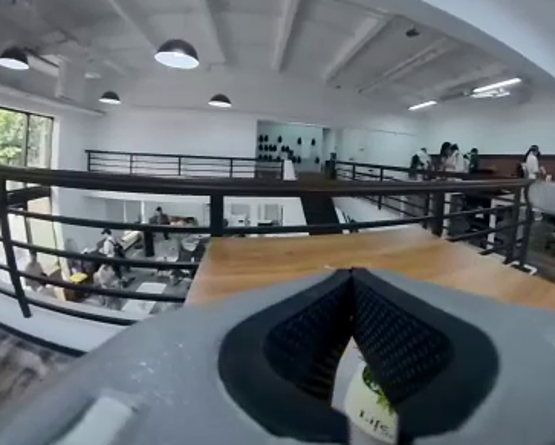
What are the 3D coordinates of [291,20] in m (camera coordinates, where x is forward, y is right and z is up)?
(3.312, -0.007, 3.672)

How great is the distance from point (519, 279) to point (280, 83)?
23.094 ft

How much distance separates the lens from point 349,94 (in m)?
6.203

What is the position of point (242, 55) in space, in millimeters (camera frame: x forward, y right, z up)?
(5211, -1195, 4201)

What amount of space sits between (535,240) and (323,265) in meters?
3.869

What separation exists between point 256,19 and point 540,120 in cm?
678.2

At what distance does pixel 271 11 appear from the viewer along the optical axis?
3218 mm

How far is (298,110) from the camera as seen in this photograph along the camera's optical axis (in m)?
6.346

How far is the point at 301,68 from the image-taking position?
5.599 meters

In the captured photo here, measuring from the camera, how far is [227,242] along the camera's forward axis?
39.50 inches

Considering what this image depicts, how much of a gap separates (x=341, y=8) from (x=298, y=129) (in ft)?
13.783

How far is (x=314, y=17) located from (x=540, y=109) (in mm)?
5585

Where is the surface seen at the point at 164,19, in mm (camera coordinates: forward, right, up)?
(3506, -2585, 3675)

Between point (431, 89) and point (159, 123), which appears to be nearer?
point (431, 89)

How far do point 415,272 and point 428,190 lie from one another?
31.54 inches

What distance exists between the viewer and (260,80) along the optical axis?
5.997 metres

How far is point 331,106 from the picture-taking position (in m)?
6.319

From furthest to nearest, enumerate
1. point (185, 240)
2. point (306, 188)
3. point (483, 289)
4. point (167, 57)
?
point (185, 240), point (167, 57), point (306, 188), point (483, 289)

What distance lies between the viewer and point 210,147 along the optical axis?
21.988ft

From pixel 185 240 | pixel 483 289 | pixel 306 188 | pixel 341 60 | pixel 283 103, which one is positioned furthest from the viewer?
pixel 185 240

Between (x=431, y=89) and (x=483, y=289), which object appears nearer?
(x=483, y=289)

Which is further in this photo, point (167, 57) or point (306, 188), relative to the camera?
point (167, 57)

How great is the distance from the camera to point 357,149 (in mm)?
6721
